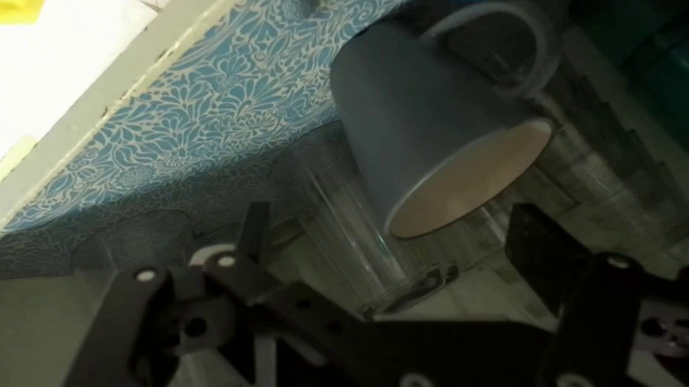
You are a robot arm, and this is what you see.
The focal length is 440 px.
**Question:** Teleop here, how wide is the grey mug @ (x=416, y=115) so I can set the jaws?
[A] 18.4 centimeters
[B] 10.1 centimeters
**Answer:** B

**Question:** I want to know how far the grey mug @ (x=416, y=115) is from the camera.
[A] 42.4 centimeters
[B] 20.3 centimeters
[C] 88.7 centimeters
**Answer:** B

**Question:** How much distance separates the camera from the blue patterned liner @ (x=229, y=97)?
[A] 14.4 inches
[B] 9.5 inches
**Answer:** B

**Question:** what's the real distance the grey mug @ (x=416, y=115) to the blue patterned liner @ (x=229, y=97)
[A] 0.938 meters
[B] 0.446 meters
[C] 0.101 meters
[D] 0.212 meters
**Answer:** C

